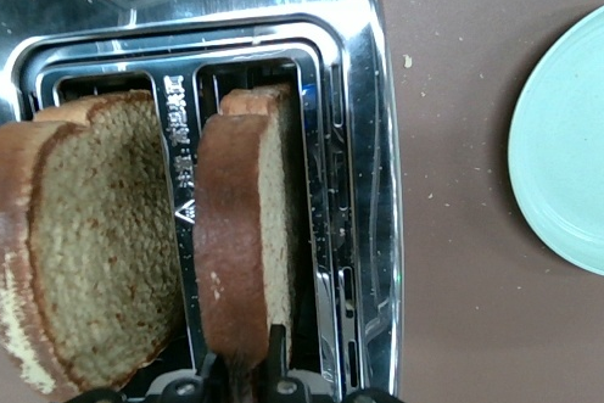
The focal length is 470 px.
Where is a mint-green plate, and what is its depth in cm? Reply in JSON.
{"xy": [585, 143], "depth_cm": 33.2}
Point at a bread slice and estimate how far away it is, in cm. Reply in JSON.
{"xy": [246, 174], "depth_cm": 12.9}
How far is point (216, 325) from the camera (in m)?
0.134
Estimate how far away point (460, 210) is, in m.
0.357
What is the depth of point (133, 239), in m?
0.183
